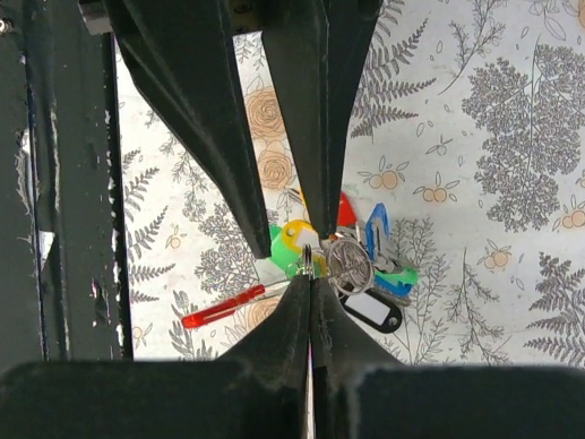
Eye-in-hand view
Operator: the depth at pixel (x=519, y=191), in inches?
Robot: Pixel (x=519, y=191) sits about 11.8 inches away.
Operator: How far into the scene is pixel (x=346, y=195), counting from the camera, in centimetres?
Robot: Maybe 31.4 centimetres.
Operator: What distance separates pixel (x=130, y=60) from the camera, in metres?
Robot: Depth: 0.143 metres.
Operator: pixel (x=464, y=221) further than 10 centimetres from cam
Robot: yes
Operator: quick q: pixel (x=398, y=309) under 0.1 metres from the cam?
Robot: no
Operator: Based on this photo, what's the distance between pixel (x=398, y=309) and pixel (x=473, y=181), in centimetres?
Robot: Roughly 10.3 centimetres.
